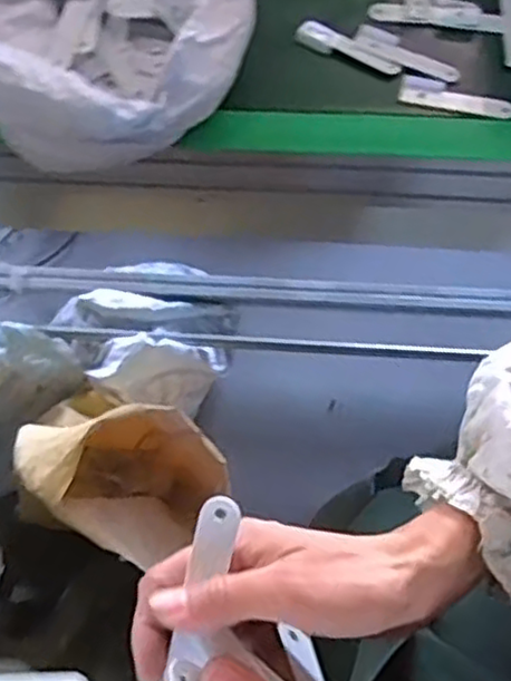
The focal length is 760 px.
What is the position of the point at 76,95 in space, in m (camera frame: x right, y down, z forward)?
(-0.143, -0.194, 0.601)

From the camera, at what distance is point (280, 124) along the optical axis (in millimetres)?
685

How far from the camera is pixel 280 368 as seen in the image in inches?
55.74

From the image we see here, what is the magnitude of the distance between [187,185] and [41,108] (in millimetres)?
170

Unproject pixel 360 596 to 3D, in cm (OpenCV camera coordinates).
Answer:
(4.1, 10.1, 29.9)

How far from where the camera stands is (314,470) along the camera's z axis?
1.456m

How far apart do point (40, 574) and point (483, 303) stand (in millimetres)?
897

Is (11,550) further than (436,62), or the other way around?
(11,550)

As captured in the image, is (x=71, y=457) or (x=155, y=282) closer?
(x=71, y=457)

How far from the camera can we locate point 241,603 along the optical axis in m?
0.301

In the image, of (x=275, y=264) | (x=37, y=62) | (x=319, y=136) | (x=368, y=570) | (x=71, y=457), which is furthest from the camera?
(x=275, y=264)

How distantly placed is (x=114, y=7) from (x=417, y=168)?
298 millimetres

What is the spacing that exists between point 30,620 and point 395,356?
2.434 feet

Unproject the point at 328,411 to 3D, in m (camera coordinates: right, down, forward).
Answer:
(0.137, 0.137, 1.454)

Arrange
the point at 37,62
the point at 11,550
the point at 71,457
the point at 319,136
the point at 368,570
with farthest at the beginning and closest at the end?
the point at 11,550 > the point at 71,457 > the point at 319,136 > the point at 37,62 > the point at 368,570

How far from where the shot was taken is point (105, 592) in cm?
125.4

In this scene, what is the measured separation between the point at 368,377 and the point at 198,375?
0.314 meters

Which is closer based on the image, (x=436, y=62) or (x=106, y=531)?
(x=436, y=62)

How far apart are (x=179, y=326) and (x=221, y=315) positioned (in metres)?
0.085

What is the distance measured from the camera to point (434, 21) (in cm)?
73.0

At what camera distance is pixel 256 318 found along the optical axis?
55.75 inches

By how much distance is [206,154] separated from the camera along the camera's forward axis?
67.7 cm

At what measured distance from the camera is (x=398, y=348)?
134.4 centimetres
